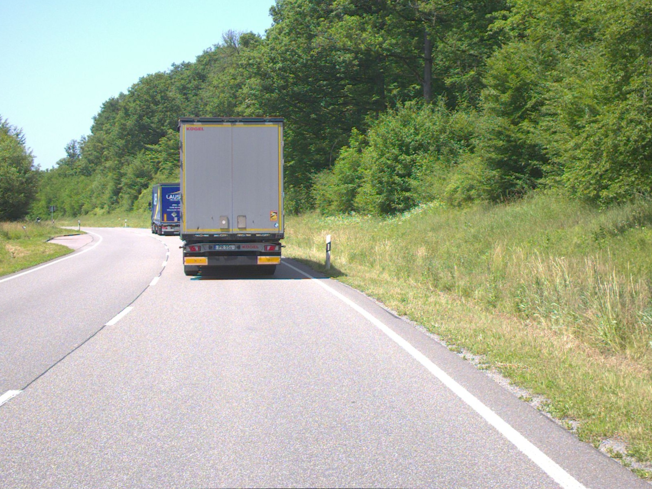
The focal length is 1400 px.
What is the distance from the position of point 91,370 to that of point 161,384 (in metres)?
1.49

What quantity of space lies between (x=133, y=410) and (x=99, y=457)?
2151 mm

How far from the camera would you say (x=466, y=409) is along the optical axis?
37.0 feet

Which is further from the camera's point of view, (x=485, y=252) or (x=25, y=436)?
(x=485, y=252)

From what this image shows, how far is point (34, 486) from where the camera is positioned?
8002 mm

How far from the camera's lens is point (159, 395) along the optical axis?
12.0 m

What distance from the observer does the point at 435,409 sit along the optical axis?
1131cm

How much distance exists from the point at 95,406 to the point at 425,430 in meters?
2.86

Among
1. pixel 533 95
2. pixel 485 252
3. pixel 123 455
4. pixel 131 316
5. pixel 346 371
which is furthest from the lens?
pixel 533 95

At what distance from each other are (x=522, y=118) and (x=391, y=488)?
41432mm

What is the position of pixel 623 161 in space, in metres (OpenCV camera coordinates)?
(5.84, -1.60, 27.49)

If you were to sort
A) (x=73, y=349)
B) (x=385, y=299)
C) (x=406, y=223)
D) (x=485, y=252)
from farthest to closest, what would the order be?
(x=406, y=223)
(x=485, y=252)
(x=385, y=299)
(x=73, y=349)

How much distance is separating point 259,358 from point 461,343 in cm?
290

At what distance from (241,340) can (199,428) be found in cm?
721

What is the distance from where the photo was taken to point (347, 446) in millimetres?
9401

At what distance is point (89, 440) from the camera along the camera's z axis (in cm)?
974

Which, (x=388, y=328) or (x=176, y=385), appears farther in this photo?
(x=388, y=328)

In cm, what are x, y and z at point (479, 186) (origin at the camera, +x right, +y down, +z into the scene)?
(610, -229, 5568)

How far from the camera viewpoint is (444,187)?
6230cm

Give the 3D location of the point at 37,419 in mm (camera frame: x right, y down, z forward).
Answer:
(-2206, 1328, 10651)

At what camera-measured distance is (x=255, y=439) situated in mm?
9733

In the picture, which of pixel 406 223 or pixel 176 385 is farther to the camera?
pixel 406 223

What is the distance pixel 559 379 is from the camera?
13.2 m
